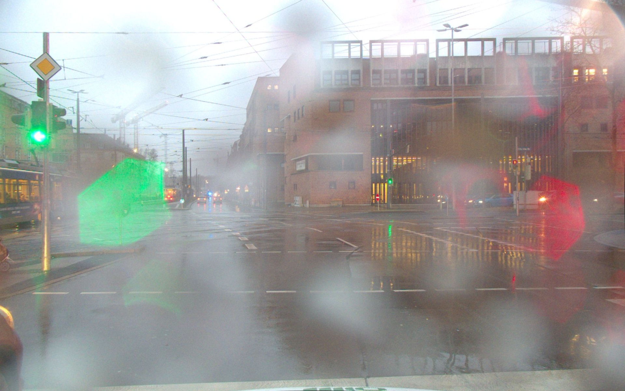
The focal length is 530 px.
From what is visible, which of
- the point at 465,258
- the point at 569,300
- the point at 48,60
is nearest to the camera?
the point at 569,300

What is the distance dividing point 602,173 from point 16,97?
69074 mm

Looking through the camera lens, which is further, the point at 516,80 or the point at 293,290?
the point at 516,80

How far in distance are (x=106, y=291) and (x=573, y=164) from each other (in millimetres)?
67831

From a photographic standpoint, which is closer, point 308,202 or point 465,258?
point 465,258

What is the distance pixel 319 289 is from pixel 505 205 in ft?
132

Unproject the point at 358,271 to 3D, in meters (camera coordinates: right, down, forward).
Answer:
(0.80, 1.47, 10.20)

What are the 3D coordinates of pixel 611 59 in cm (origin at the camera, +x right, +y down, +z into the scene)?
(783, -338, 1400)

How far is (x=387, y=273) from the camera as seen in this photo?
33.6ft

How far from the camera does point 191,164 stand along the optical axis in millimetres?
57363

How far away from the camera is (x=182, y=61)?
452 inches

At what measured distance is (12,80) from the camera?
1025cm

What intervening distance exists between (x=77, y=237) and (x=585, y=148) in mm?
67255

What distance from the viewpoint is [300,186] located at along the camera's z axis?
7274 centimetres

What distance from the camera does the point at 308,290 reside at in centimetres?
832

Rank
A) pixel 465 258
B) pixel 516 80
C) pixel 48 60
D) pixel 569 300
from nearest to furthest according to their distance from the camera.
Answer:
1. pixel 569 300
2. pixel 48 60
3. pixel 465 258
4. pixel 516 80

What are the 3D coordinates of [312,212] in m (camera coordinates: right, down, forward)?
(-0.74, 2.51, 67.20)

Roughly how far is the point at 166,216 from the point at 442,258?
98.7 ft

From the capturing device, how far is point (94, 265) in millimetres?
11099

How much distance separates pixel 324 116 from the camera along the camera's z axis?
67.0 meters

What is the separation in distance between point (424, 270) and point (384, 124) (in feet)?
91.6

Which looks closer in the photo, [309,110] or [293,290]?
[293,290]

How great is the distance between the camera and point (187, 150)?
57.2 metres
